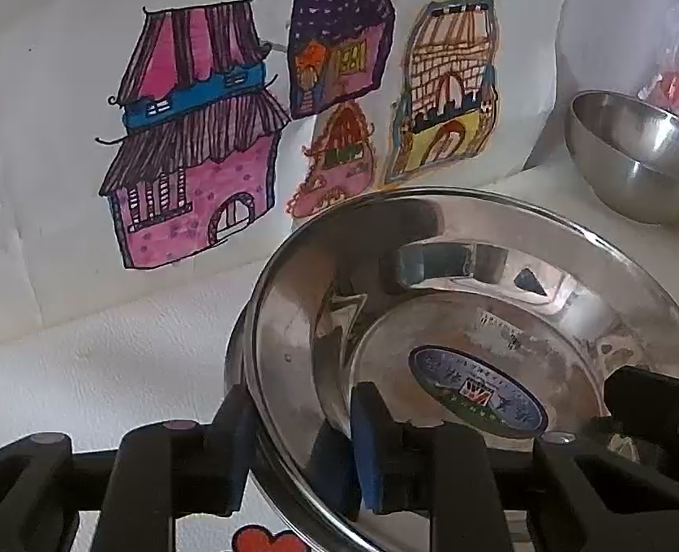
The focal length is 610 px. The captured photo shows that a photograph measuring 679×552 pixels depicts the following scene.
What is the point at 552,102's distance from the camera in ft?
1.180

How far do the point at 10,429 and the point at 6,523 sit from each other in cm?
14.4

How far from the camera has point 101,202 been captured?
0.215 m

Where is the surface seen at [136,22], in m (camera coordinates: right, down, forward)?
(-0.067, -0.085, 0.183)

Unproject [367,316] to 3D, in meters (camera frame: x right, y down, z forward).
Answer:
(0.009, 0.013, 0.199)

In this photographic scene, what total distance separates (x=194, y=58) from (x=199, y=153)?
0.130 feet

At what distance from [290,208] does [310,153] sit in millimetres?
28

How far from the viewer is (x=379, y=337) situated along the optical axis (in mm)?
197

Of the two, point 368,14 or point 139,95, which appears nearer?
point 139,95

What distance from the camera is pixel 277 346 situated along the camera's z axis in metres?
0.162

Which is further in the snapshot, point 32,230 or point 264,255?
point 264,255

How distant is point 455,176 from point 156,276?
17.9 centimetres

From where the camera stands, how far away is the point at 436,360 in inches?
7.81

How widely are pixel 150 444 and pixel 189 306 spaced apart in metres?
0.161

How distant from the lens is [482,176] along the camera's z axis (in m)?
0.357

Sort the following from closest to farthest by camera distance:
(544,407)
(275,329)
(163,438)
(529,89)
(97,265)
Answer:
(163,438) < (275,329) < (544,407) < (97,265) < (529,89)

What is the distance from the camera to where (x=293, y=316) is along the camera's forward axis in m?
0.174

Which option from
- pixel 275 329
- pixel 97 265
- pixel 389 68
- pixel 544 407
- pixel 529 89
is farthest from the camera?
pixel 529 89

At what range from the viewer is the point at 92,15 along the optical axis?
0.171m

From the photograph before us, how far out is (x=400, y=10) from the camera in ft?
0.830

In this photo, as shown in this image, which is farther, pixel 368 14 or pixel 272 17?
pixel 368 14

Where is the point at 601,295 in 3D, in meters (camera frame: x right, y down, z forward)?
(0.100, 0.008, 0.216)

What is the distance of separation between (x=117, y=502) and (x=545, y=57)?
1.154 feet
